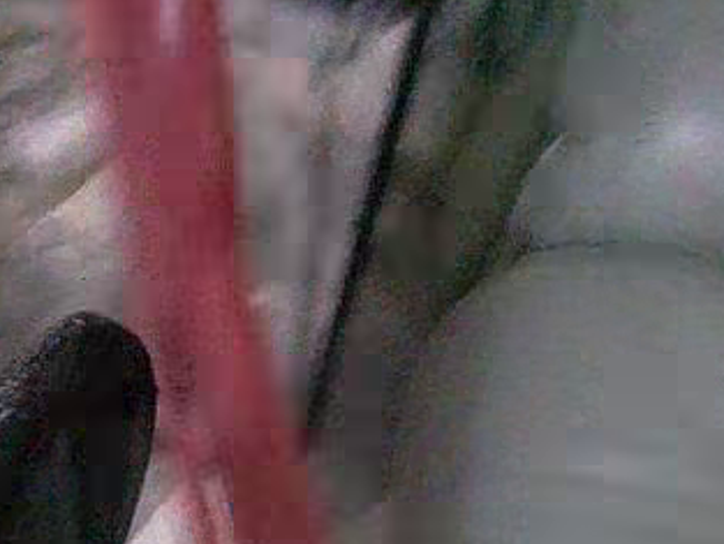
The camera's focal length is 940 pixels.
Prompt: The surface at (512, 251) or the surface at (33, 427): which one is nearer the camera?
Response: the surface at (33, 427)

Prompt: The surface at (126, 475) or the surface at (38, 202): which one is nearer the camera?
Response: the surface at (126, 475)

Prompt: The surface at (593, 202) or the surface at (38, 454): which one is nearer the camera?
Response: the surface at (38, 454)

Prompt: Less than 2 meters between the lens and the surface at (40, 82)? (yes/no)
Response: yes

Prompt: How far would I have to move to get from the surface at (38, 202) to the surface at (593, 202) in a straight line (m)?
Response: around 0.652 meters

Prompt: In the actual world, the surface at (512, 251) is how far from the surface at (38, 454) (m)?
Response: around 0.465 meters

